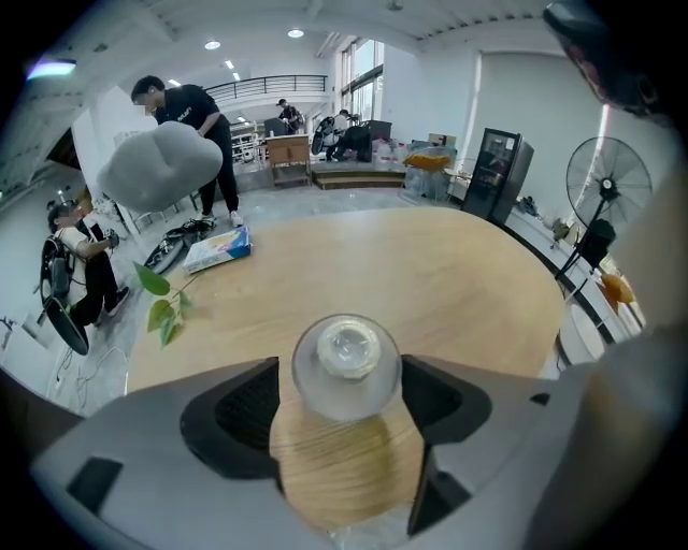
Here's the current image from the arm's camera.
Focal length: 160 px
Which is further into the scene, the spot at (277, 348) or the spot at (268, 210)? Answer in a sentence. The spot at (268, 210) is further away.
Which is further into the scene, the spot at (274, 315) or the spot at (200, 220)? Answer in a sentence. The spot at (200, 220) is further away.
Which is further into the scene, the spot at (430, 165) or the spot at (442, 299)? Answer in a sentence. The spot at (430, 165) is further away.
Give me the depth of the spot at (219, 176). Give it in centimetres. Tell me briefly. 118.0cm, roughly.
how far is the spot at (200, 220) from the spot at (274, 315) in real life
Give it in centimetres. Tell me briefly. approx 185.3cm
